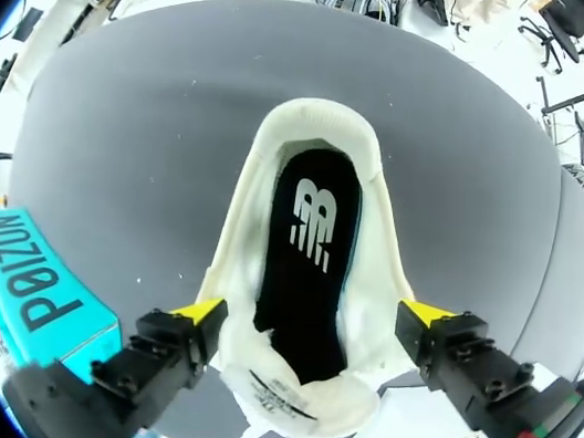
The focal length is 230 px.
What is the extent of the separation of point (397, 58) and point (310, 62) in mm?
91

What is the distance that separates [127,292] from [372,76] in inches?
13.61

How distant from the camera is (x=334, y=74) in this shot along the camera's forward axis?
0.603ft

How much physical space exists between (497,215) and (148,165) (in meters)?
0.369

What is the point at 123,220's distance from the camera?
20.6cm

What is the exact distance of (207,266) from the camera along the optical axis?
0.201 meters

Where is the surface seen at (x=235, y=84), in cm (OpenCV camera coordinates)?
(-5.6, -12.7, 19.0)

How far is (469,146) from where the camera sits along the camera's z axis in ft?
0.581

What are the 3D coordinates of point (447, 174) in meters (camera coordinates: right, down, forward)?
(0.145, -0.043, 0.181)

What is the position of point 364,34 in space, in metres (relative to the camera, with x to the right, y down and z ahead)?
(0.071, -0.194, 0.178)

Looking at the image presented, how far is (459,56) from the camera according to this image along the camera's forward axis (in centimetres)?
17.0

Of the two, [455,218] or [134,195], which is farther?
[134,195]

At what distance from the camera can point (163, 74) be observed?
0.195 metres

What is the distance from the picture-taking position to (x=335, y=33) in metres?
0.181

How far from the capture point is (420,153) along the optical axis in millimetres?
182

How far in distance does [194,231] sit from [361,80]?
0.208 metres

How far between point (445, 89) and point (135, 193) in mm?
340

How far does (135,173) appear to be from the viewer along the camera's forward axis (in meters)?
0.202

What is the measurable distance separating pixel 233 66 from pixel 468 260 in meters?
0.305

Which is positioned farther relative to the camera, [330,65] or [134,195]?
[134,195]
